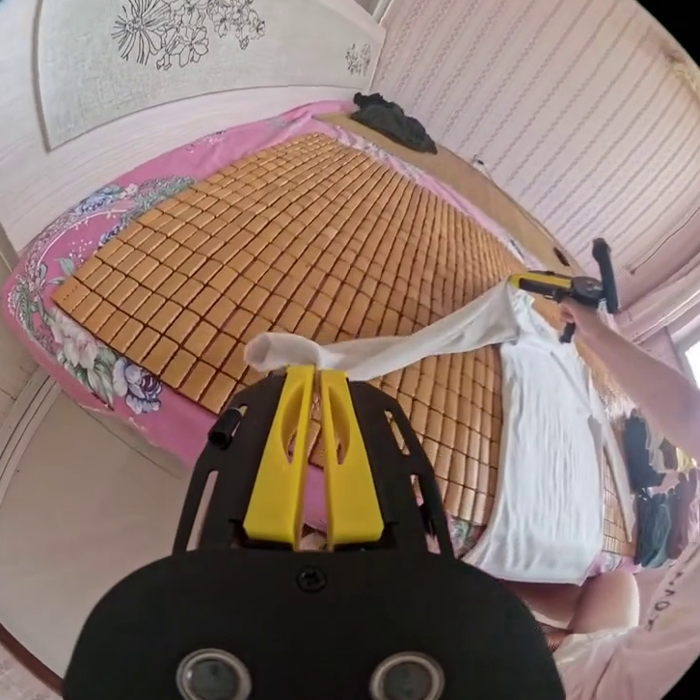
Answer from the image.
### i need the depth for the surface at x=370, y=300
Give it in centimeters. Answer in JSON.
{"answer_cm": 41.5}

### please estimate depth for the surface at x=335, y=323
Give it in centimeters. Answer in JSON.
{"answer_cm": 36.0}

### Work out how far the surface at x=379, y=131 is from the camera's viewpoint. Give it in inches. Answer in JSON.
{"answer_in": 40.6}

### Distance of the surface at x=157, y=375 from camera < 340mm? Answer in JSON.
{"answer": true}

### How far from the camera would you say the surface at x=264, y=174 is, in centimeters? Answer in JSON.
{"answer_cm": 49.0}

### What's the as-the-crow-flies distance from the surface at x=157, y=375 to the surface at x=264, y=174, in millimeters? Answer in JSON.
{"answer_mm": 475}

